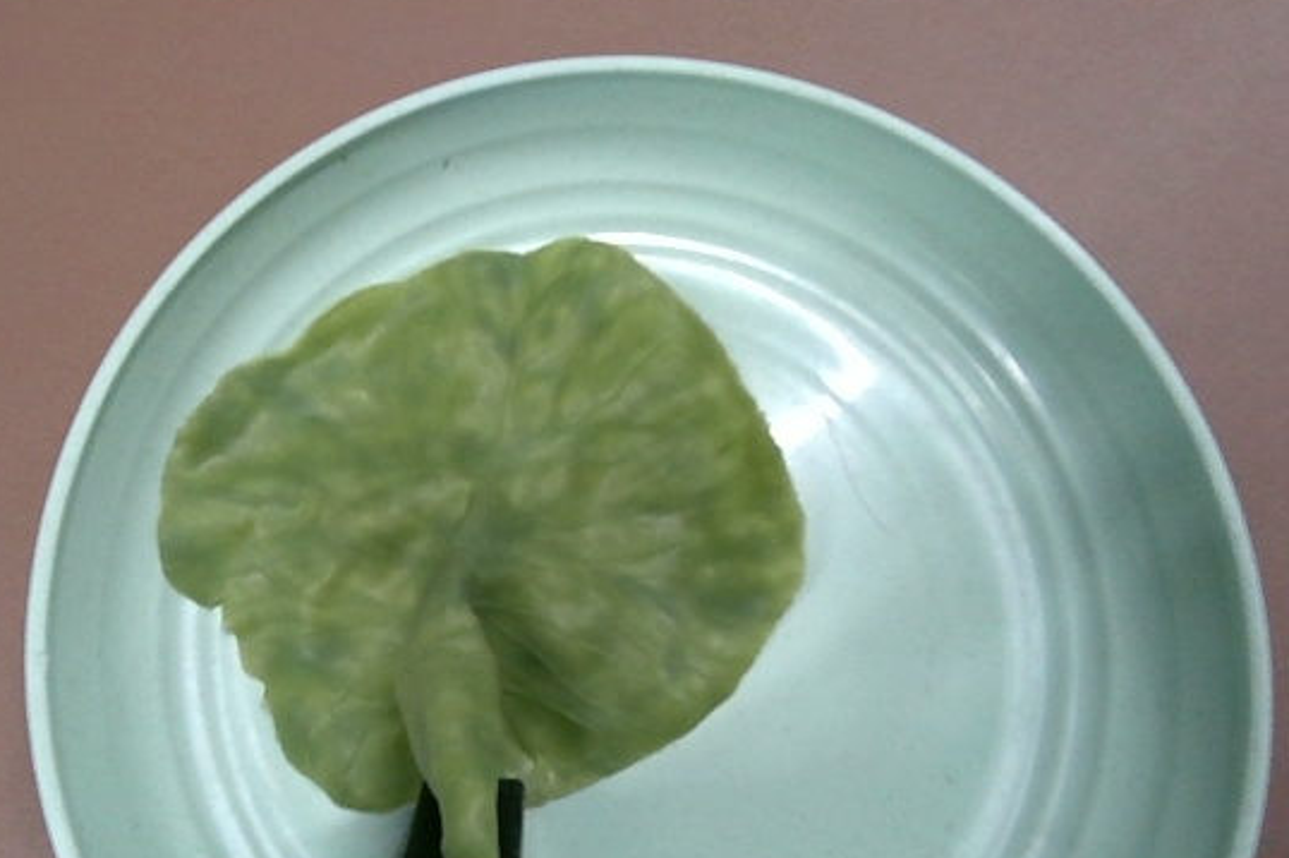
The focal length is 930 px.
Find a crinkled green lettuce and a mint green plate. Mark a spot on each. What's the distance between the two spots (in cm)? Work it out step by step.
Crinkled green lettuce: pixel (487, 523), depth ≈ 16.0 cm
Mint green plate: pixel (978, 787), depth ≈ 15.7 cm
Difference in the image plane ≈ 9.5 cm
Depth difference = 16.0 - 15.7 = 0.3 cm
Distance = sqrt(difference in the image plane^2 + depth difference^2) = sqrt(9.5^2 + 0.3^2) = 9.5 cm
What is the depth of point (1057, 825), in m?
0.155
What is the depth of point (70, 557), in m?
0.159
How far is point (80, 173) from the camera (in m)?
0.189
